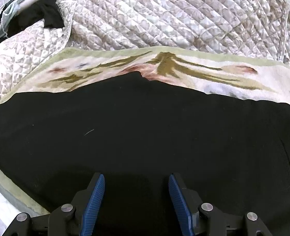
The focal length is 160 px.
Operator: What's nearer the camera in this picture, the quilted floral bedspread seen at <175, 7> or the floral blanket seen at <188, 72>?
A. the floral blanket B. the quilted floral bedspread
Robot: A
Operator: Less than 290 mm between the lens and the black pants seen at <149, 141>?
A. Yes B. No
Robot: A
Operator: Tell me the distance from the camera to the spot at <76, 197>.
A. 54 mm B. 80 mm
Robot: B
Operator: Work out how far the spot at <232, 119> is from the camera's viewpoint.
A. 164 mm B. 95 mm
Robot: A
Operator: Camera distance of the spot at <53, 28>?
A. 486 mm B. 730 mm
Robot: A
Operator: In terms of distance from the camera, does the spot at <121, 98> exceed the spot at <228, 200>?
A. Yes B. No
Robot: A
Operator: What's the z-distance of the spot at <126, 186> from the camera?
A. 58 mm B. 505 mm C. 246 mm D. 120 mm
Robot: D
